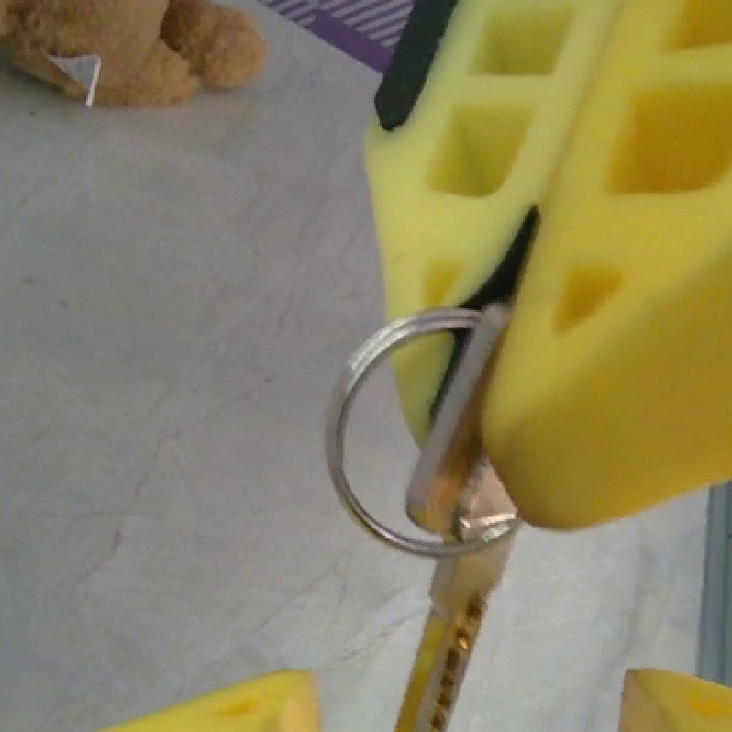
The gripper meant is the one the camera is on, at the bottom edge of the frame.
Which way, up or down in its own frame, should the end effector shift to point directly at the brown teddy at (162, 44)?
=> It's up.
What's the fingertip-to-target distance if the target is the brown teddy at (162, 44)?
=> About 43.9 centimeters from the brown teddy at (162, 44).
